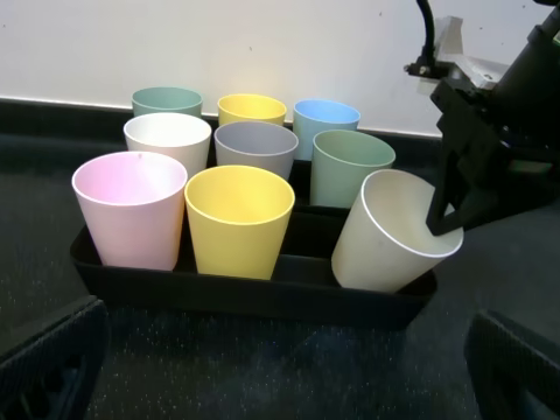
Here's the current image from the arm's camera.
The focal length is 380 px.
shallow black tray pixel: x=251, y=296
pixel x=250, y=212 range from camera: 32.4cm
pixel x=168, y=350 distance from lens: 25.6cm
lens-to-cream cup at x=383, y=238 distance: 25.3cm
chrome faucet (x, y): not found
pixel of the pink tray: no pink tray in view
